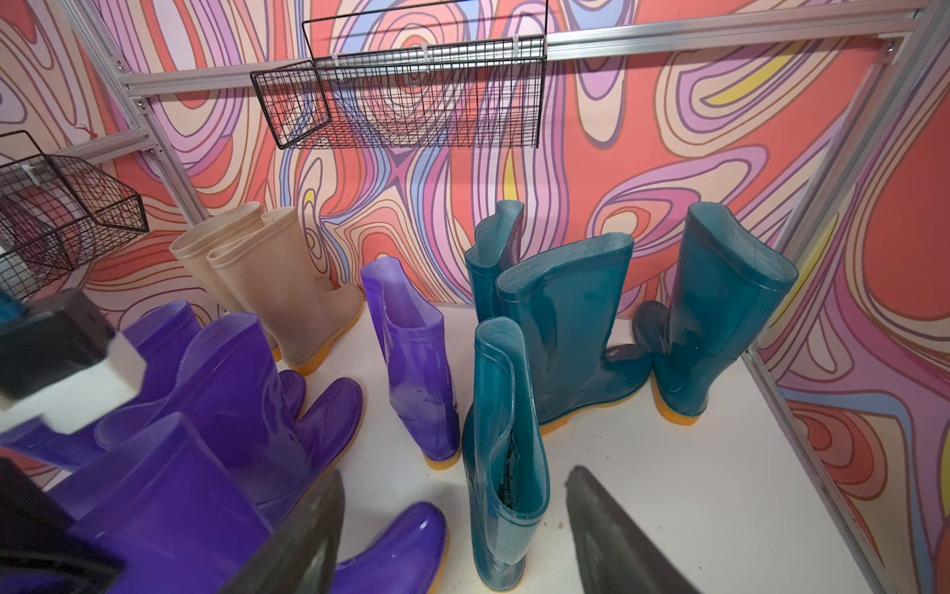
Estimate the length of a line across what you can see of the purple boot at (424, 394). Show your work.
True span ≈ 29.4 cm
Edges: (393, 257), (442, 469)
Apparent span = √((442 - 393)² + (469 - 257)²) = 218 px
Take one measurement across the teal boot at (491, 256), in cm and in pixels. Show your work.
True span ≈ 16.1 cm
Edges: (475, 305), (510, 200)
Apparent span = √((510 - 475)² + (305 - 200)²) = 111 px
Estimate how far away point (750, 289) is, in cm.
34.1
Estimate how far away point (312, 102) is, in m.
0.617
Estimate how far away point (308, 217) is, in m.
0.762
